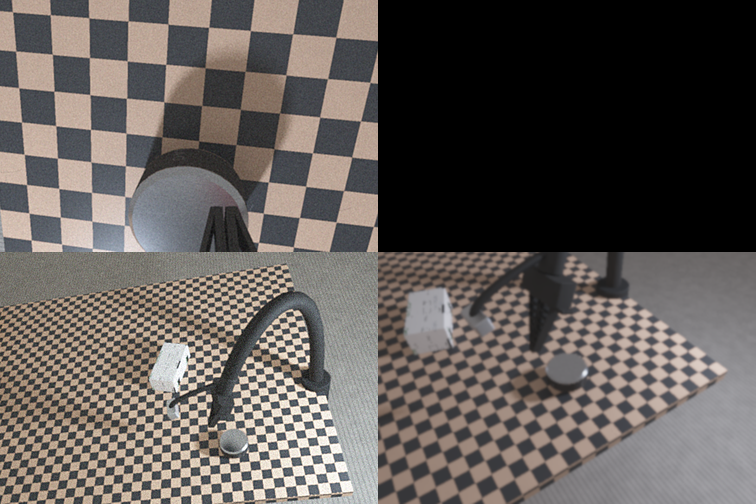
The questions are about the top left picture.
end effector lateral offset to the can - Left: 2 centimeters
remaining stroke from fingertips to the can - 4 centimeters
